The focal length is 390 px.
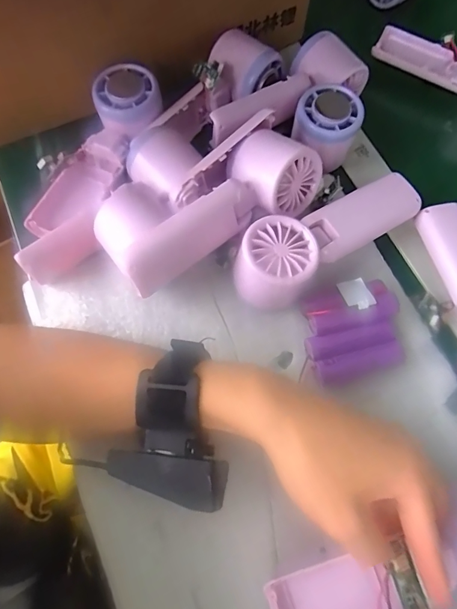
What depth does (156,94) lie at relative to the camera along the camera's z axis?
0.33 metres

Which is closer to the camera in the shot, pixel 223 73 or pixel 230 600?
pixel 230 600

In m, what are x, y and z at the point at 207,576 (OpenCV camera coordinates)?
(-0.013, 0.173, 0.249)

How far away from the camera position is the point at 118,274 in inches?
12.25

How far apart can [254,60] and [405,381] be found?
0.30 meters

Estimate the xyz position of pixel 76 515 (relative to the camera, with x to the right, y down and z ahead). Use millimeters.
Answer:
(-155, 215, 401)

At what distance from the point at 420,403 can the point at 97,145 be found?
33.4cm

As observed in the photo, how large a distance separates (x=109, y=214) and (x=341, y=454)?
22.3 centimetres

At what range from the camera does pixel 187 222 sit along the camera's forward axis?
26.6 centimetres

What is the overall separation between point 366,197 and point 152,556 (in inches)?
11.87

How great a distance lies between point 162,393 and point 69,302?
0.451 feet

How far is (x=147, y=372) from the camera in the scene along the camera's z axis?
221 mm

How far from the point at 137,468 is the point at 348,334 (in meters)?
0.17

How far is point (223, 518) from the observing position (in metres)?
0.26

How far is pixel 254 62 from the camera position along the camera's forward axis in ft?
1.13

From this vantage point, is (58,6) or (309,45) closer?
(58,6)

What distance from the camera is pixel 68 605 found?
12.67 inches

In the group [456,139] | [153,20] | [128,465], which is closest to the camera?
[128,465]

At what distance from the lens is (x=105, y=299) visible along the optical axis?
30.9 cm

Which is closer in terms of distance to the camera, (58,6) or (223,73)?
(58,6)

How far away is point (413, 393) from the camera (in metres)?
0.29

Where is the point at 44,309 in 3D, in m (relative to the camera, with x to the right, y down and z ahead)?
(-0.145, 0.004, 0.311)

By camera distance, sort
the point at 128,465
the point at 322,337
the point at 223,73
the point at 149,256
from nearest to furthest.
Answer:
1. the point at 128,465
2. the point at 149,256
3. the point at 322,337
4. the point at 223,73
